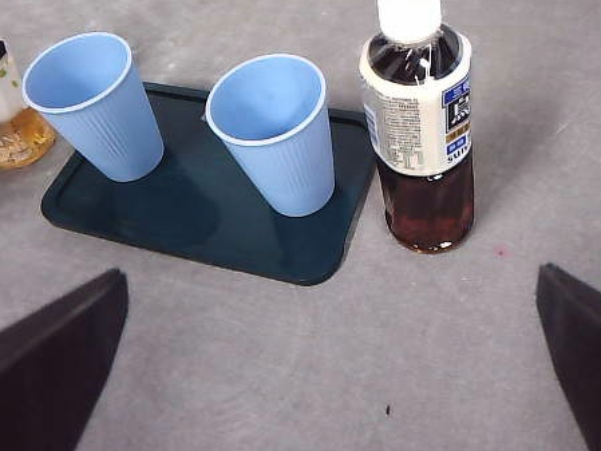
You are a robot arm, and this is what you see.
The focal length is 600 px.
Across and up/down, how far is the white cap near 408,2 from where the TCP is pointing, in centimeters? right: 3.7, then up: 2.9
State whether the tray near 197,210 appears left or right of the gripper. left
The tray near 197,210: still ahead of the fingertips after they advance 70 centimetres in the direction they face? No.
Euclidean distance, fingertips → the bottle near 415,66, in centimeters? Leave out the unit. 19.9
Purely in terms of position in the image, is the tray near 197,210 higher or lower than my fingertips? Higher.
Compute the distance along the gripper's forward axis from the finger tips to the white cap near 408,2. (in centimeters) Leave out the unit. 19.2
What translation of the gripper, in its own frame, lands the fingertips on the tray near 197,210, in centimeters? left: 10.8, then down: 15.4, then forward: 32.6
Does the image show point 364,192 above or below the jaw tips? Above.
